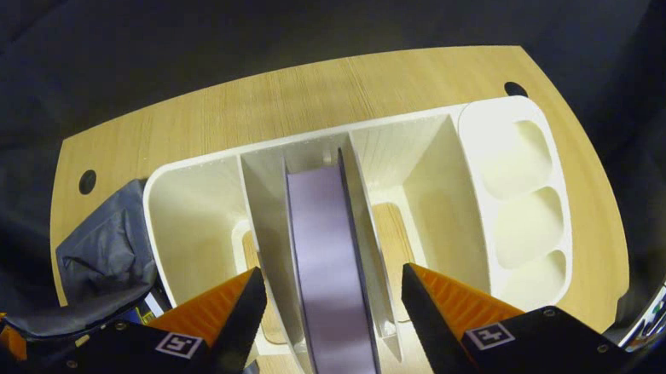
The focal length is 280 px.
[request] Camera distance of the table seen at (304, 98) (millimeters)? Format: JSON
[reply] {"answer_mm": 410}
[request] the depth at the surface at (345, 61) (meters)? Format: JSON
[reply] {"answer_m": 0.429}
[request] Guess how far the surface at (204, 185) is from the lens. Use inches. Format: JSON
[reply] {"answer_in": 8.7}
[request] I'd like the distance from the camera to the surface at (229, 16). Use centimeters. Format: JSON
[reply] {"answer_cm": 26.6}
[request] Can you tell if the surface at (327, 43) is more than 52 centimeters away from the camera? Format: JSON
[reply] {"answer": false}
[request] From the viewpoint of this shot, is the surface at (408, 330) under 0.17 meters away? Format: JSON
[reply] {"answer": false}
